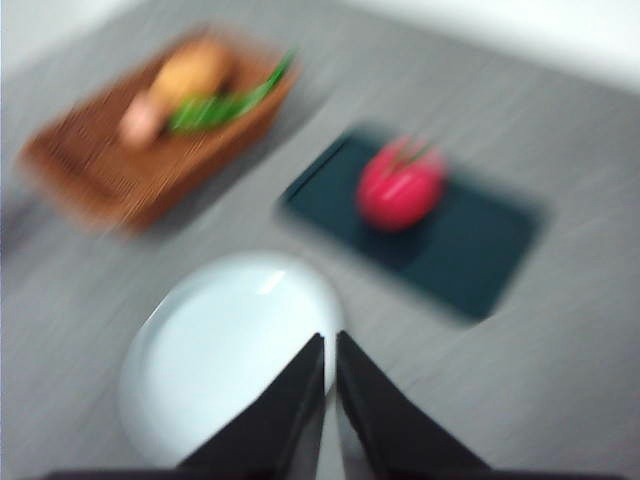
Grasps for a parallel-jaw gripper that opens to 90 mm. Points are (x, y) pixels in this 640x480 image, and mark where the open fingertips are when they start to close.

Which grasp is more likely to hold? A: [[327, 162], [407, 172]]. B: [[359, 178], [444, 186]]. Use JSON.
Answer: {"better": "B", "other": "finger_hits_object"}

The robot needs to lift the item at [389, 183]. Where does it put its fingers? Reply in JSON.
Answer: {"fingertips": [[357, 184], [443, 191]]}

